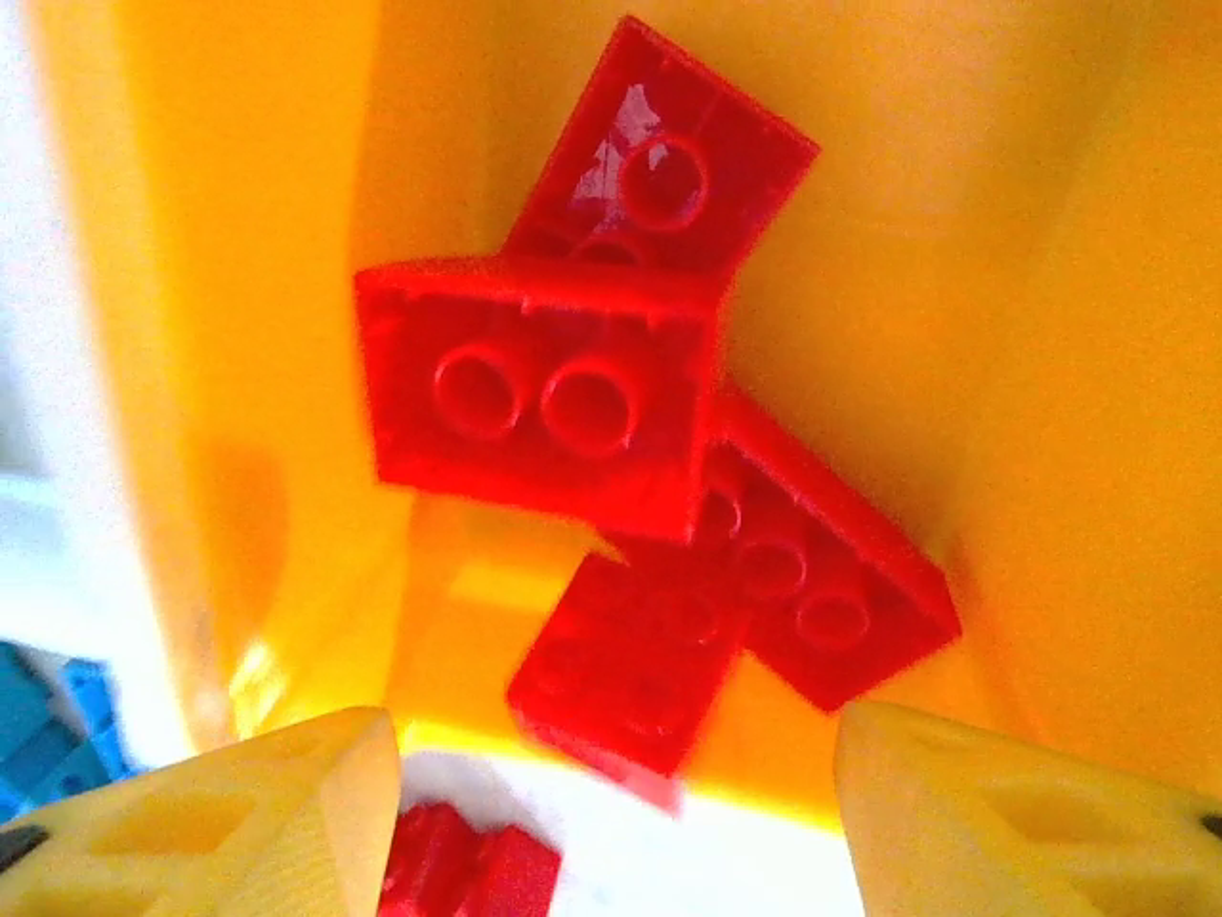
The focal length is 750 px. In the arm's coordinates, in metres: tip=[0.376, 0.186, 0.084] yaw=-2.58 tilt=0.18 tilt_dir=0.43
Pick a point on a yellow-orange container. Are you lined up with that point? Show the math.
Yellow-orange container: pixel (1068, 381)
Spot straight below the gripper: (653, 572)
Gap right in the picture ~ 0.064 m
Gap up in the picture ~ 0.032 m
Picture right, in the arm's axes = (cos(yaw), sin(yaw)) = (cos(-2.58), sin(-2.58)) = (-0.846, -0.533)
Picture up, in the arm's axes = (-sin(yaw), cos(yaw)) = (0.533, -0.846)
Move = gap right * picture right + gap up * picture up = 0.064 * (-0.846, -0.533) + 0.032 * (0.533, -0.846) = (-0.037, -0.061) m
Target = tip + move = (0.376, 0.186) + (-0.037, -0.061) = (0.339, 0.125) m
Length of the move = sqrt((-0.037)**2 + (-0.061)**2) = 0.071 m
Lined up (within 0.02 m)? 0.071 >= 0.02, so no
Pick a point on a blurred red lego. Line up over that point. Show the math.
Blurred red lego: pixel (631, 658)
Spot straight below the gripper: (653, 572)
Gap right in the picture ~ -0.001 m
Gap up in the picture ~ -0.008 m
Picture right, in the arm's axes = (cos(yaw), sin(yaw)) = (cos(-2.58), sin(-2.58)) = (-0.846, -0.533)
Picture up, in the arm's axes = (-sin(yaw), cos(yaw)) = (0.533, -0.846)
Move = gap right * picture right + gap up * picture up = -0.001 * (-0.846, -0.533) + (-0.008) * (0.533, -0.846) = (-0.003, 0.007) m
Target = tip + move = (0.376, 0.186) + (-0.003, 0.007) = (0.373, 0.193) m
Length of the move = sqrt((-0.003)**2 + 0.007**2) = 0.008 m
Lined up to begin with (within 0.02 m)? 0.008 < 0.02, so yes
